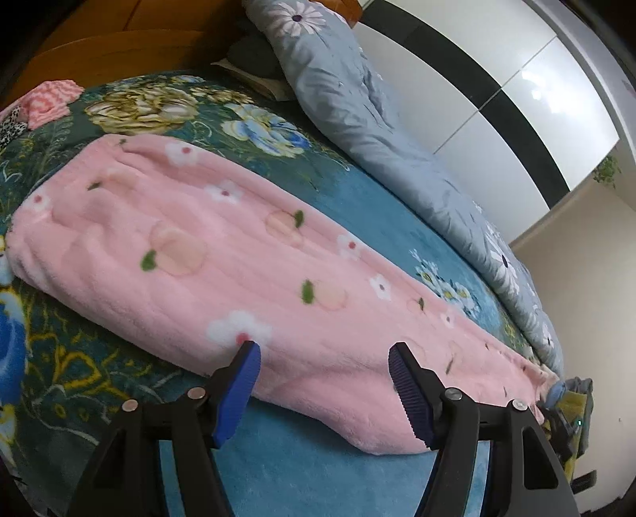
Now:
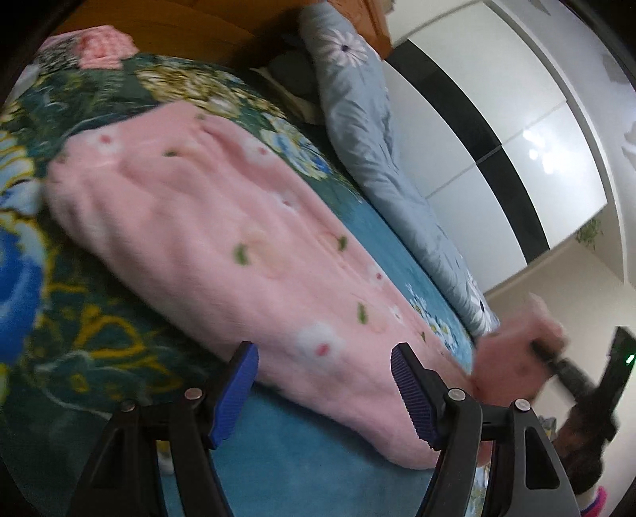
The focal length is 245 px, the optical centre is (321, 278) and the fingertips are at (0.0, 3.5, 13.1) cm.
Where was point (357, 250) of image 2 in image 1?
[319, 222]
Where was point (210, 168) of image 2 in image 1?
[129, 187]
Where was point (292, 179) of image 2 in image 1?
[227, 168]
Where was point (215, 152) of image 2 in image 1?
[142, 169]
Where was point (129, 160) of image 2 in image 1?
[54, 209]
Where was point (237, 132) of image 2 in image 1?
[158, 142]
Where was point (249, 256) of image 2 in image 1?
[157, 260]
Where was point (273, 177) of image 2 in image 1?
[204, 172]
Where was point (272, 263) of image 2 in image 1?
[186, 260]
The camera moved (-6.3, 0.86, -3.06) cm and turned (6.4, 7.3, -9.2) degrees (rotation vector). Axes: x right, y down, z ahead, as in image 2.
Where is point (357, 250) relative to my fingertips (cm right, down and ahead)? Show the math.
In image 1: (319, 222)
Lens distortion: small
With the camera's turn undone = (319, 222) rotated by (-6.4, -7.3, 9.2) degrees = (295, 248)
Shift in x = 295 - 357 = -62 px
Pixels from centre = 295 - 321 = -26 px
Depth = (focal length * move right - pixels from centre * move ahead) / shift = (245 * (-6.3) - (-26) * (-3.06)) / (-62) = (-1543.5 - 79.56) / (-62) = -1623.06 / (-62) = 26.2 cm
Right of the camera = (x - centre x) * depth / focal length = (357 - 321) * 26.2 / 245 = 3.8 cm
Down from the camera = (y - centre y) * depth / focal length = (250 - 278) * 26.2 / 245 = -3.0 cm
From the fingertips = (right, down, depth) - fingertips = (3.8, -3.0, 26.2) - (0.0, 3.5, 13.1) = (3.8, -6.5, 13.1) cm
Would closing now pinch that exact spot? no
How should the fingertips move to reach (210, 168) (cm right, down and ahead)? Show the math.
In image 1: (129, 187)
Lens distortion: too large to triangulate
Depth ≈ 15.0 cm
Right of the camera ≈ -8.0 cm
Down from the camera ≈ -7.9 cm
From the fingertips = (right, down, depth) - fingertips = (-8.0, -7.9, 15.0) - (0.0, 3.5, 13.1) = (-8.0, -11.4, 1.9) cm
Would closing now pinch that exact spot? no
